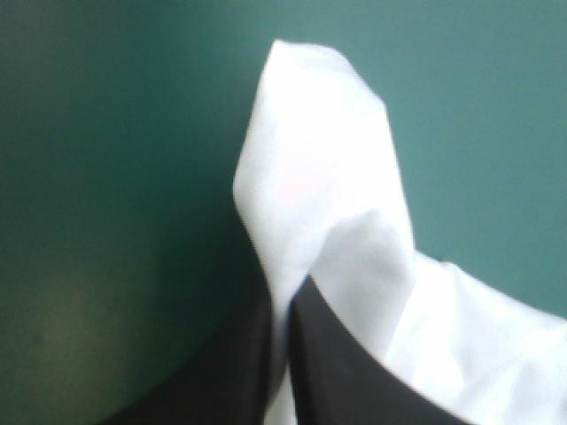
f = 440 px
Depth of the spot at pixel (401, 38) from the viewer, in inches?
It's 6.5 inches away.

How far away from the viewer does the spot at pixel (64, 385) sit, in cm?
Estimated at 15.5 centimetres.

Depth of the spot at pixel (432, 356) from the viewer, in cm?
The camera is 15.4 centimetres from the spot at pixel (432, 356).

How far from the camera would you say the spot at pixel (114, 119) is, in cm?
Somewhere near 15.8 centimetres.

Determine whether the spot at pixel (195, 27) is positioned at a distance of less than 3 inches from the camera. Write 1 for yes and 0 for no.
0

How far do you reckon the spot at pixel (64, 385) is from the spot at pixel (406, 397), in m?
approx 0.136 metres

